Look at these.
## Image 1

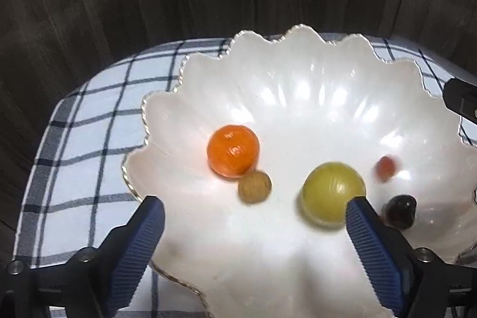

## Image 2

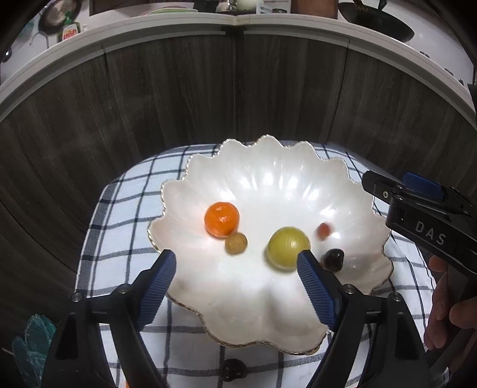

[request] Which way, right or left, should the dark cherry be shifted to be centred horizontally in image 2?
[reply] Left.
